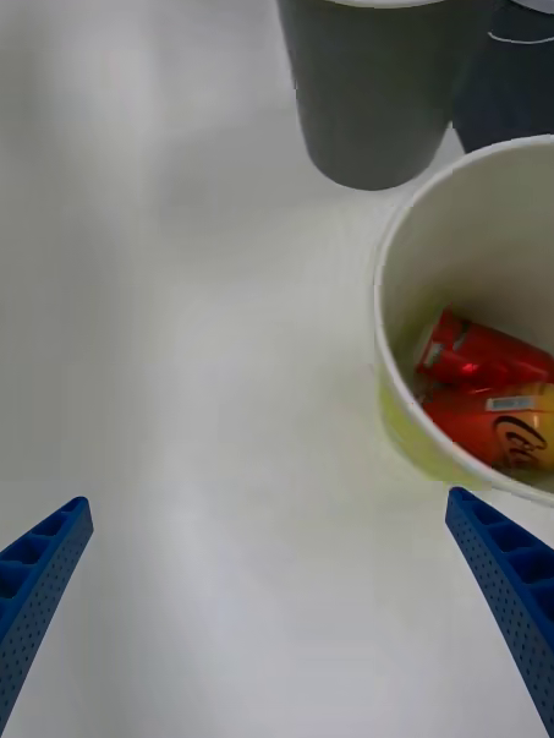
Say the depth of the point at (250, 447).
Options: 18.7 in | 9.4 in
18.7 in
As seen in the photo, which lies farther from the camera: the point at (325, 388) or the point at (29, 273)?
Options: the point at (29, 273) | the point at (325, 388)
the point at (29, 273)
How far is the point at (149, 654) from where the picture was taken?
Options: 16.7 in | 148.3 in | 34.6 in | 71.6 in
16.7 in
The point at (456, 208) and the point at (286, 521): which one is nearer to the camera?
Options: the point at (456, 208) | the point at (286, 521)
the point at (456, 208)
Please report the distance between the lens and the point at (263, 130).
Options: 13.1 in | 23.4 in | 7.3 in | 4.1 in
23.4 in
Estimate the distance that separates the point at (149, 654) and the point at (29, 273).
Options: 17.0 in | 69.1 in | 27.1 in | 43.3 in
17.0 in
